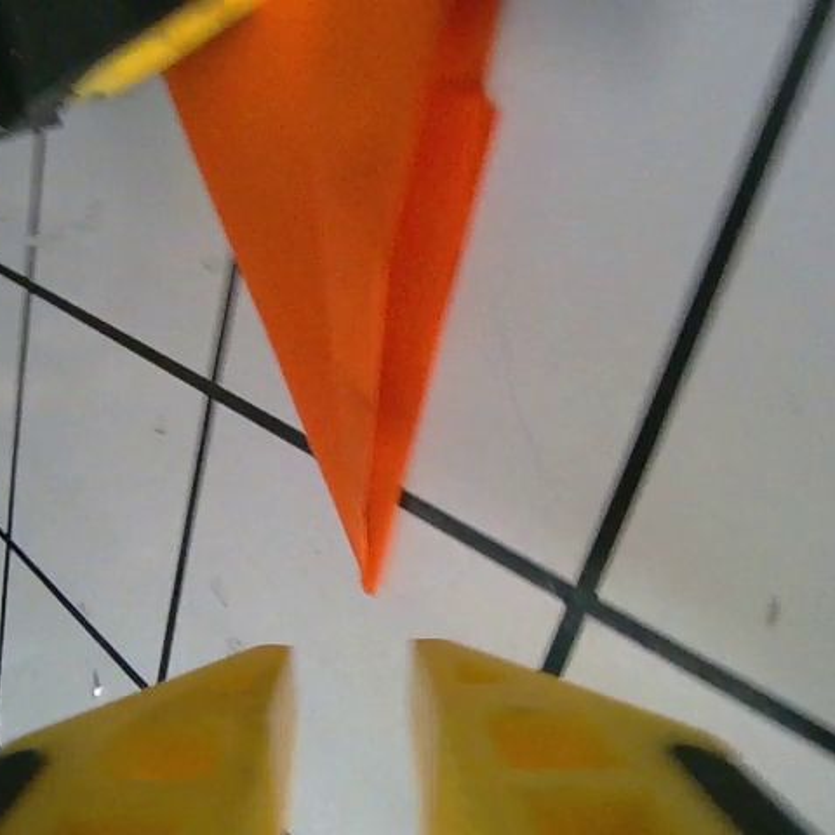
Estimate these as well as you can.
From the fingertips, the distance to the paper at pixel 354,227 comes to 0.085 meters.
